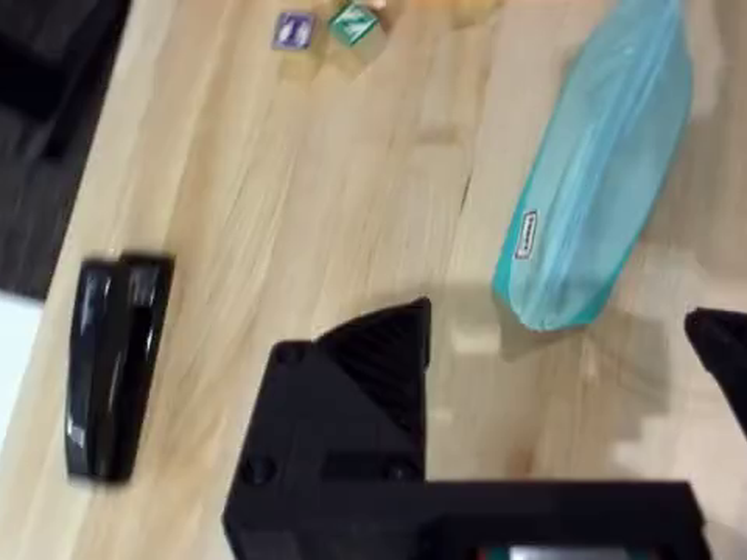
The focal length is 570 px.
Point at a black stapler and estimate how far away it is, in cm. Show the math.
Position in the image: (115, 361)
Endpoints: (71, 358), (152, 372)
Size in pixels = sqrt((152 - 71)^2 + (372 - 358)^2) = 82 px
Physical size ≈ 5.8 cm
Depth = focal length * physical size / size in pixels = 570 * 5.8 / 82 = 40.3 cm
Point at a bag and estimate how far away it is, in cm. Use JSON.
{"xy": [599, 171], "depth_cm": 32.1}
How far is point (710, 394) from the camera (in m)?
0.39
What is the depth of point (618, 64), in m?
0.33
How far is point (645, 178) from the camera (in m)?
0.36
